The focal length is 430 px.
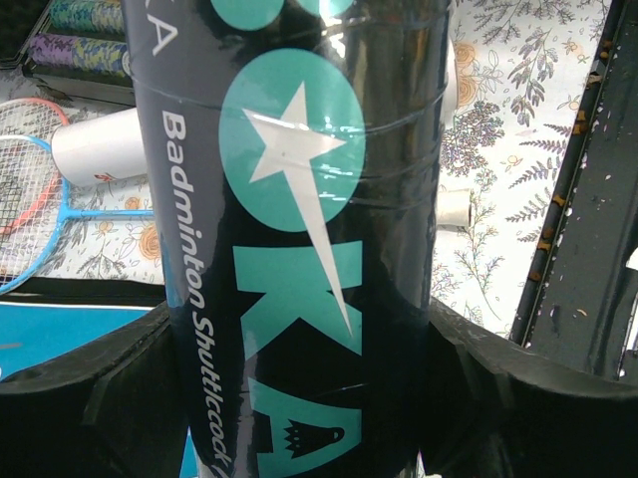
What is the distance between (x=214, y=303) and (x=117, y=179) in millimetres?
418

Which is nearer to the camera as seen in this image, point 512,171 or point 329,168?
point 329,168

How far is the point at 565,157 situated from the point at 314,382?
1.181ft

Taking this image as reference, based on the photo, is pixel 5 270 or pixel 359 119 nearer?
pixel 359 119

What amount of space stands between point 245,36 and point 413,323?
63 mm

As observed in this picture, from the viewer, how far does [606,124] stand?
36.1 centimetres

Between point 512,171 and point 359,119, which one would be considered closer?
point 359,119

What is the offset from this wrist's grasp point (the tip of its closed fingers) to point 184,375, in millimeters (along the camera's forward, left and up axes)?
(-52, 28, -11)

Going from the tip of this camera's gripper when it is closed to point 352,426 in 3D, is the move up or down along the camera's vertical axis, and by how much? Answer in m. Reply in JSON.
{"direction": "down", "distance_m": 0.019}

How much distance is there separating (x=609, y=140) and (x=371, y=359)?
37.1cm

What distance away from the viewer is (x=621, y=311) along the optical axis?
0.31 metres

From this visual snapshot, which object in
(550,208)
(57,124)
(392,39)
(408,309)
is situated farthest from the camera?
(57,124)

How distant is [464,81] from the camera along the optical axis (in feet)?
1.34

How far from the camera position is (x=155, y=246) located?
1.413 feet

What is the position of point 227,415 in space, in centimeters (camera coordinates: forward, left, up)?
(9.1, 2.0, -3.8)

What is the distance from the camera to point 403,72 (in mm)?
69

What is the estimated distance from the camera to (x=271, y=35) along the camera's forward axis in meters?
0.06

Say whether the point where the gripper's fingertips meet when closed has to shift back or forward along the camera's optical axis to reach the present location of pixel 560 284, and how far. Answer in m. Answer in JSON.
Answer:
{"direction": "forward", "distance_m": 0.179}

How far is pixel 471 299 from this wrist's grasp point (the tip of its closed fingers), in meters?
0.23

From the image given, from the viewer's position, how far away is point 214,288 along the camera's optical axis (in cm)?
8.0

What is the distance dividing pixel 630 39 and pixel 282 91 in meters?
0.45

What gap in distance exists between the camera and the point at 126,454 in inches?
2.96

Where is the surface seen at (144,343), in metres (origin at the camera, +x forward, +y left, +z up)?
(0.090, 0.037, -0.022)

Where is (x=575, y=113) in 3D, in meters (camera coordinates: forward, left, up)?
(0.372, -0.223, 0.110)

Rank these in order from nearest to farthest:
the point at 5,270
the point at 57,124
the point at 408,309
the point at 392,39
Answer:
the point at 392,39 → the point at 408,309 → the point at 5,270 → the point at 57,124

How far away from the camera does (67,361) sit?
80mm

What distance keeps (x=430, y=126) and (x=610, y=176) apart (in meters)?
0.35
